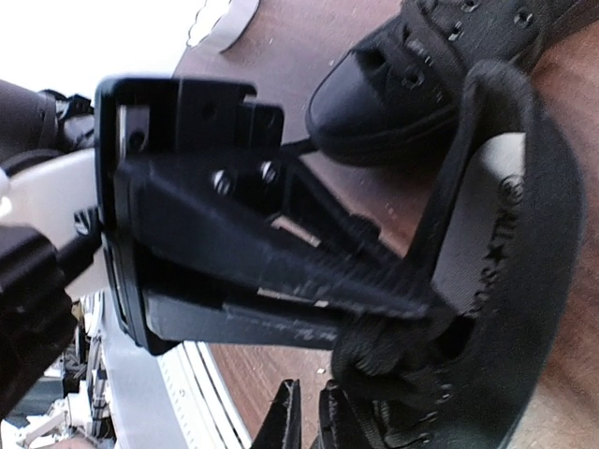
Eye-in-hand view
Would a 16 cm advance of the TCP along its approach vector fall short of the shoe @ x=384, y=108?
no
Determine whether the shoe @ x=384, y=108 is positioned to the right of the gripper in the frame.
yes
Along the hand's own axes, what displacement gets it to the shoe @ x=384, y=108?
right 3.6 cm, up 8.0 cm and forward 8.9 cm
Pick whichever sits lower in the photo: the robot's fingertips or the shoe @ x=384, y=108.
the robot's fingertips
